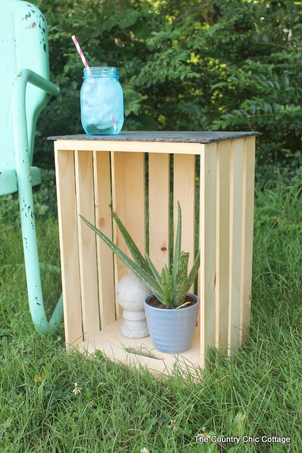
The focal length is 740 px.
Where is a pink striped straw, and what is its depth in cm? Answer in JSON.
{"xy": [80, 51], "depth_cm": 149.1}
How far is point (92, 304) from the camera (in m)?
1.66
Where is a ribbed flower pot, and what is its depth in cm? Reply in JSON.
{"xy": [171, 325], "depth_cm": 150.6}
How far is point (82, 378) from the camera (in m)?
1.47
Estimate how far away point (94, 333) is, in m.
1.67
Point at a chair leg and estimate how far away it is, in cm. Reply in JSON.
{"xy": [29, 202], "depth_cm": 153.5}
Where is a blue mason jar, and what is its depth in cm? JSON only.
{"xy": [101, 101], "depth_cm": 148.0}
